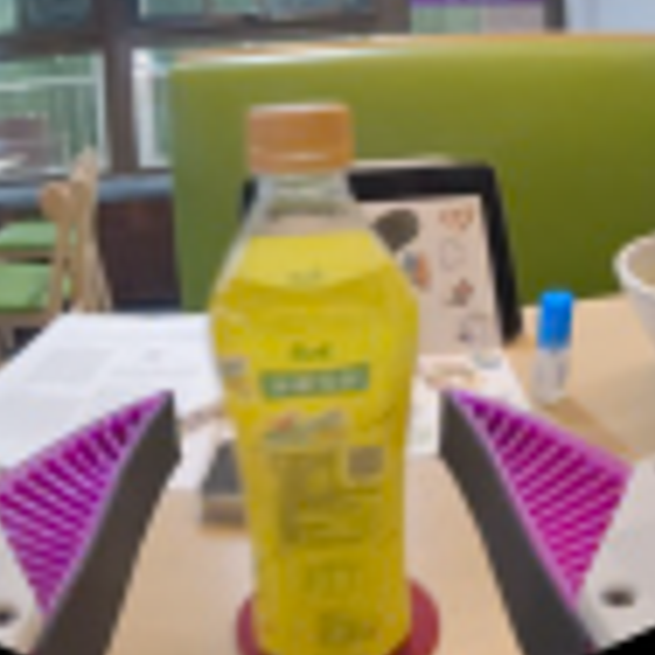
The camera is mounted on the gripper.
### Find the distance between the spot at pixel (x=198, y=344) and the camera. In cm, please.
63.0 cm

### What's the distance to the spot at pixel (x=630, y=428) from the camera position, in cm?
38.9 cm

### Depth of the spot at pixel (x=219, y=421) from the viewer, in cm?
47.9 cm

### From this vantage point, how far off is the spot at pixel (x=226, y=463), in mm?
389 mm

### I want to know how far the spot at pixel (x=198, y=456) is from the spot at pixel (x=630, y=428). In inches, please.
11.9 in

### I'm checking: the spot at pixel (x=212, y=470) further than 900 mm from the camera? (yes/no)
no

